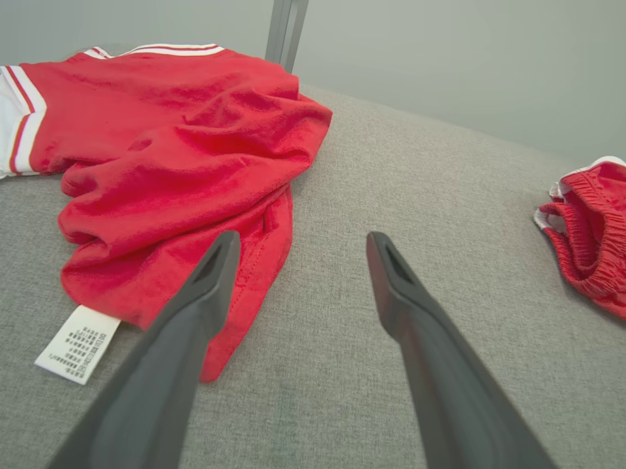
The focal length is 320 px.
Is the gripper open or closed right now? The gripper is open.
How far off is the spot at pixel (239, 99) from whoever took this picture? About 0.205 m.
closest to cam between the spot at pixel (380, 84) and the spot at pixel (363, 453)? The spot at pixel (363, 453).
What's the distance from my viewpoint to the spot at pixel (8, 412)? About 0.126 m.
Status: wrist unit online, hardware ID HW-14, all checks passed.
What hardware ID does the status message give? The hardware ID is HW-14.
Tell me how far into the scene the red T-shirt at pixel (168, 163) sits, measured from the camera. About 0.173 m.
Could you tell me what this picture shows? Two dark gripper fingers reach over a grey fabric-like surface, with a crumpled red garment with white trim on the left and another bunched-up red and white piece of clothing at the right edge.
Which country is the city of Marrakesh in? Morocco
